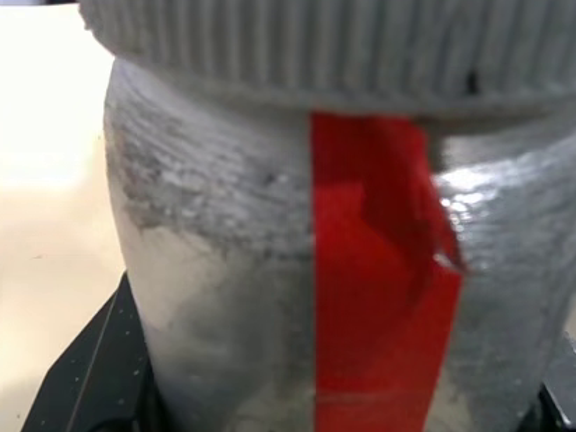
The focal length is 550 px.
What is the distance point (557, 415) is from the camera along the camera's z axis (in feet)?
0.20

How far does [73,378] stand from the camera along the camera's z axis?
0.06 m

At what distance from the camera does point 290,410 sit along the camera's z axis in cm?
5.4

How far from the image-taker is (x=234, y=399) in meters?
0.06

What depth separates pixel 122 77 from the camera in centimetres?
5.7

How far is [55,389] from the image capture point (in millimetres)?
61

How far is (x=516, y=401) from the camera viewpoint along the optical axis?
5.8 centimetres

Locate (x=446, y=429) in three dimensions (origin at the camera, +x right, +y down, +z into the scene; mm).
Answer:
(16, 22, 56)

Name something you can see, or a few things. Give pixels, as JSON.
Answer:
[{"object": "jar", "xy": [243, 344]}]

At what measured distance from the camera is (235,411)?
0.06 meters
